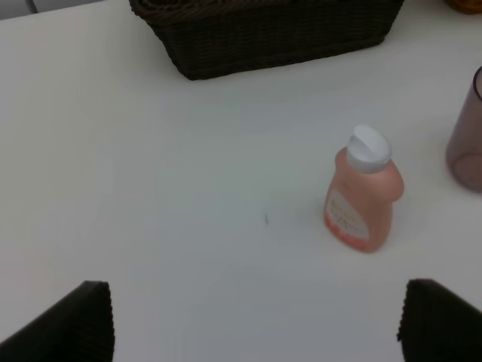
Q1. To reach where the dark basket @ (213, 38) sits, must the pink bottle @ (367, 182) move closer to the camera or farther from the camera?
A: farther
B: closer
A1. A

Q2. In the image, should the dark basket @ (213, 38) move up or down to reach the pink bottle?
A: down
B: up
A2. A

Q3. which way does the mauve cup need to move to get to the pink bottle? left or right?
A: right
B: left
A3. B

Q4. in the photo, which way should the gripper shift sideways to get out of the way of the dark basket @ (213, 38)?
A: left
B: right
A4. B

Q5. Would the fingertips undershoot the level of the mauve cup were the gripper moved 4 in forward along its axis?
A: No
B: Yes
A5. B

